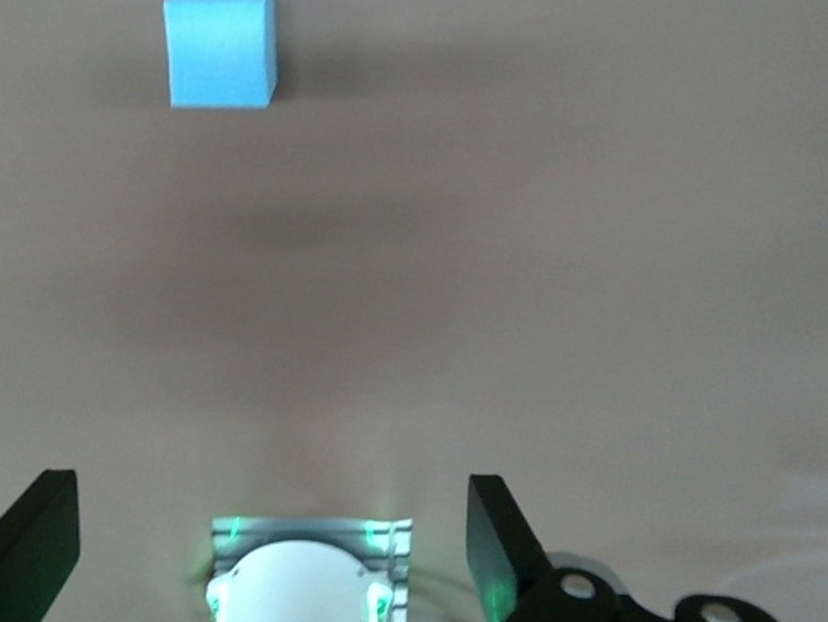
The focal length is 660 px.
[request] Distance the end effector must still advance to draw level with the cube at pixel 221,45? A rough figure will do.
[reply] 220 millimeters
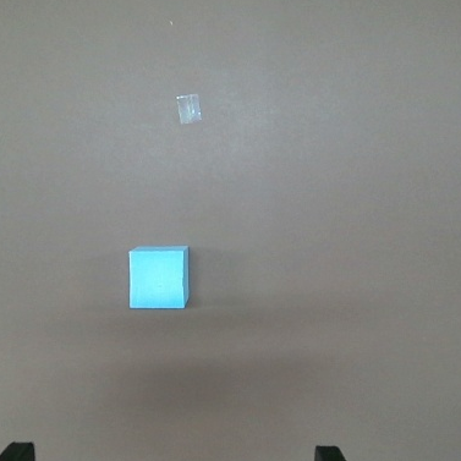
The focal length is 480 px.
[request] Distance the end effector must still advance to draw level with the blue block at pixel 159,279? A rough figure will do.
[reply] 336 millimeters
